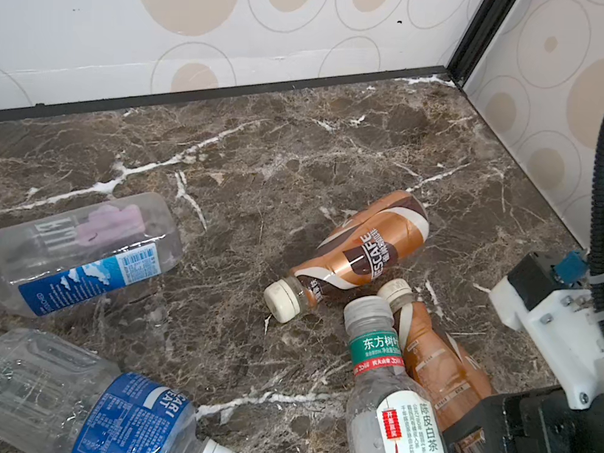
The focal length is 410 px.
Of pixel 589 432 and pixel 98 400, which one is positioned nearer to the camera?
pixel 589 432

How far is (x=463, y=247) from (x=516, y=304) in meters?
0.195

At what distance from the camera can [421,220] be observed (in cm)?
37.4

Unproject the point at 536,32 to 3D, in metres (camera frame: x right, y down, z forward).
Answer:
(0.327, -0.250, 0.572)

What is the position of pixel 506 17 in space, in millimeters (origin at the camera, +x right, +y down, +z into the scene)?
(302, -284, 606)

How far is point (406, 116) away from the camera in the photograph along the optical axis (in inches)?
21.74

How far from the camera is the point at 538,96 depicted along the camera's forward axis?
0.585m

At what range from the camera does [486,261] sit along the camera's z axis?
17.52 inches

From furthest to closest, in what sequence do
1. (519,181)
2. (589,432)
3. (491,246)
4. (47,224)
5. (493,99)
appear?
(493,99) > (519,181) > (491,246) > (47,224) > (589,432)

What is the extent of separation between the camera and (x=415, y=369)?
321 mm

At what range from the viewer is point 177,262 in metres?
0.351

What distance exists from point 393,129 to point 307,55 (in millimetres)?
148

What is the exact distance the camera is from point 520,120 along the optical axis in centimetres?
61.6

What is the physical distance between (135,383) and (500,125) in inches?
24.66

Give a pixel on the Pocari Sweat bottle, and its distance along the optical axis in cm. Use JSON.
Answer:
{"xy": [95, 418], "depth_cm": 23.3}

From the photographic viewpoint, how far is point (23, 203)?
1.210 ft

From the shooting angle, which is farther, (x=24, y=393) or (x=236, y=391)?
(x=236, y=391)

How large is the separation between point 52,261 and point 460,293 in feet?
1.193
